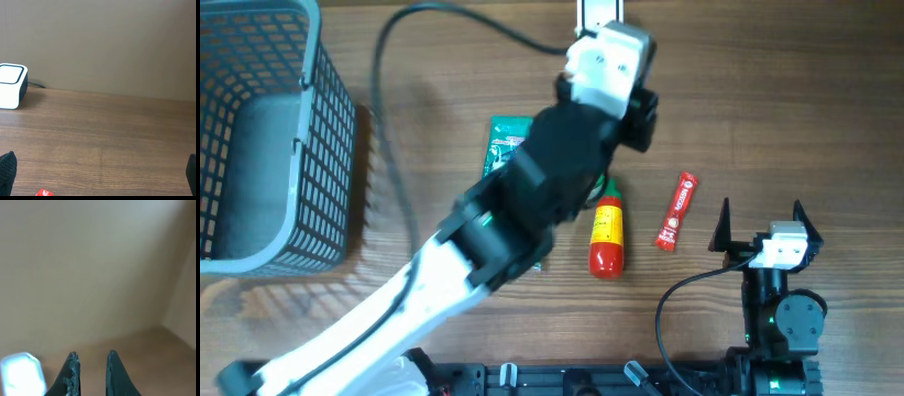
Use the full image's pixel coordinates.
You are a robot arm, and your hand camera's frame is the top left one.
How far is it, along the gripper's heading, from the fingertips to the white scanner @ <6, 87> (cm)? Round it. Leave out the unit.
35

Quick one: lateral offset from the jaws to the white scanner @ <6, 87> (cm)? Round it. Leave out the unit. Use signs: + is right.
-25

